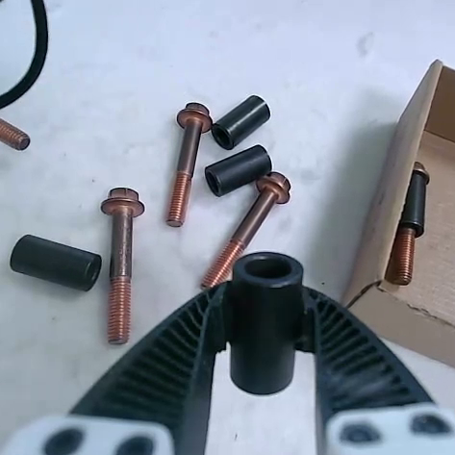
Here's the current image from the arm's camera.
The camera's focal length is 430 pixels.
The held sleeve at 260,332 sits 0.123 metres from the camera.
The cardboard box at 392,206 sits 0.207 metres from the camera.
The lone sleeve at 57,263 sits 0.198 metres from the camera.
